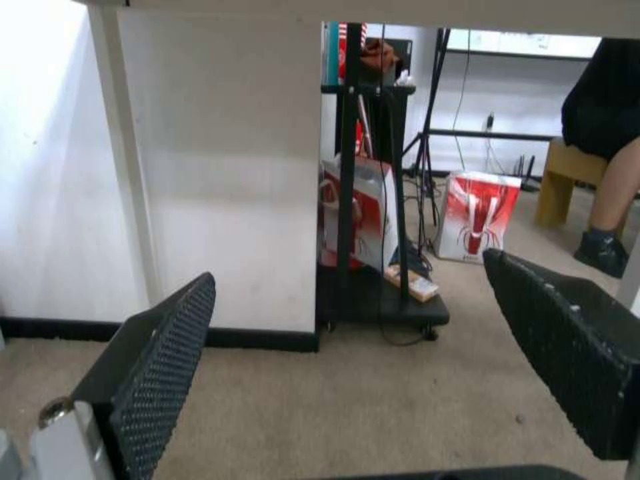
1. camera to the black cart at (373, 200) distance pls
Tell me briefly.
Maybe 101.9 centimeters.
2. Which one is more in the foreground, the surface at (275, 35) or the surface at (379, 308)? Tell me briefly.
Looks like the surface at (275, 35).
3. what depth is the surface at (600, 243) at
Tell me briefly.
156.3 centimeters or so.
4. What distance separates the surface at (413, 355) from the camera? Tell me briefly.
Its depth is about 99.3 centimeters.
